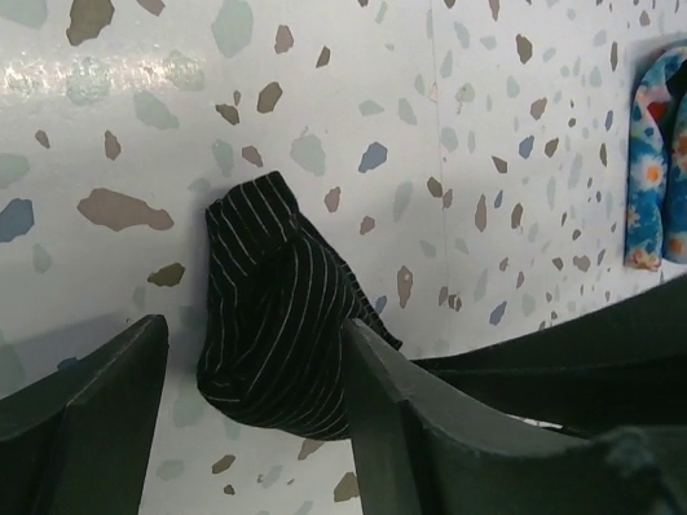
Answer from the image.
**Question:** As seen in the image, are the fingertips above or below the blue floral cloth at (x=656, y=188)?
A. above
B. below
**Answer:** B

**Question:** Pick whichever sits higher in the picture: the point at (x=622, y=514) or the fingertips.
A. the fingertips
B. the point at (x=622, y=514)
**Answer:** A

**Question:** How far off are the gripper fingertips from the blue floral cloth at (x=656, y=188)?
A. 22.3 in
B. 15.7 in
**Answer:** B

